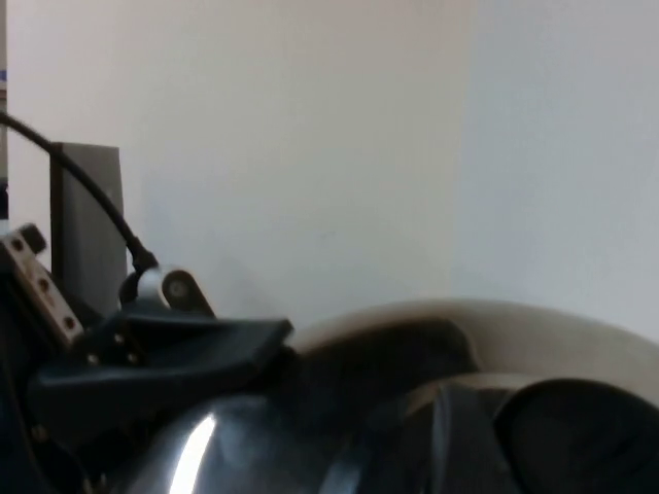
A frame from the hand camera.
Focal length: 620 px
**Looking at this photo, what's the depth of the surface at x=492, y=473? Roughly is fine.**
8 cm.

**How far away does the surface at x=465, y=419 sit from the point where this was shot? Roughly is fine.**
10 cm.

